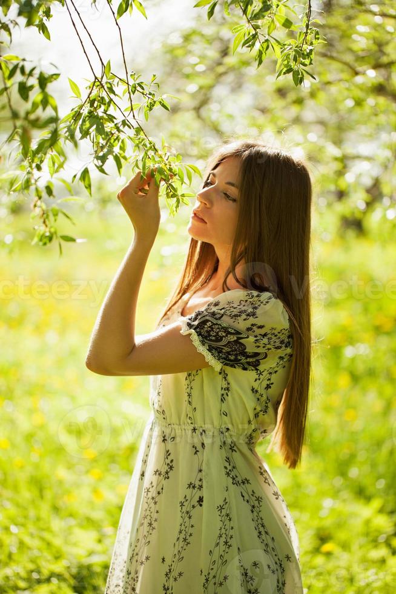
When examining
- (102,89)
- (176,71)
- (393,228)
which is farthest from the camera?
(176,71)

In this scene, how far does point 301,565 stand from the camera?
249cm

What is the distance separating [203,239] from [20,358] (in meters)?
3.43

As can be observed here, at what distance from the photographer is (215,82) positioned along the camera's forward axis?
305cm

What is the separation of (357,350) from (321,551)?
210 cm

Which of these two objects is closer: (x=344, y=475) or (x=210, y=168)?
(x=210, y=168)

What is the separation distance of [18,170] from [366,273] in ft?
17.5

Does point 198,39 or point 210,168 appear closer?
point 210,168

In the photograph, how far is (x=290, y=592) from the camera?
1.46m

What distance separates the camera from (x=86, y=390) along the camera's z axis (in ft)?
13.6

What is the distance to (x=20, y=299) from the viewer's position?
5805mm

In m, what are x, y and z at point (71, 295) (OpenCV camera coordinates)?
(-1.42, -0.02, 6.23)

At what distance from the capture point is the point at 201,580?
4.51 ft

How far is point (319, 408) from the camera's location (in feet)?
12.7

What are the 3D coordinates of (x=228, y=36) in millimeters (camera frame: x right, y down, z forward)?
(168, -1431, 3051)

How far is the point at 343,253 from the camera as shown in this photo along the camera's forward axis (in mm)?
6922

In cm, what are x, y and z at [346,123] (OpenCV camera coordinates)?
(98, -114, 365)

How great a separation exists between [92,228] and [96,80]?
7427 millimetres

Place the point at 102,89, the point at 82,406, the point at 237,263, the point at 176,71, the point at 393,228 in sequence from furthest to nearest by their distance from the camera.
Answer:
the point at 82,406, the point at 176,71, the point at 393,228, the point at 237,263, the point at 102,89

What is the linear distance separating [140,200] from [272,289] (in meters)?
0.41

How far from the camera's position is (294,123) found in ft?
11.7

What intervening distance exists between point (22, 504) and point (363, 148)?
271cm

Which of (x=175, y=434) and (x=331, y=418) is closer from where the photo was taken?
(x=175, y=434)
